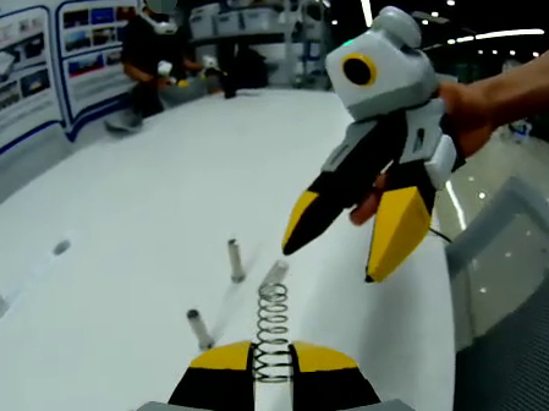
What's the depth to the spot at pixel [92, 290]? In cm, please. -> 27.3 cm.
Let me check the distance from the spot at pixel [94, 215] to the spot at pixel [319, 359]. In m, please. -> 0.500 m.
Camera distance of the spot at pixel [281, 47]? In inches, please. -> 93.6 in.
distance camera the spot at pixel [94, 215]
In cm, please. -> 42.0 cm.
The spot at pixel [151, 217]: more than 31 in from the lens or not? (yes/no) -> No.
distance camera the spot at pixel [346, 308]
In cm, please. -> 26.1 cm.
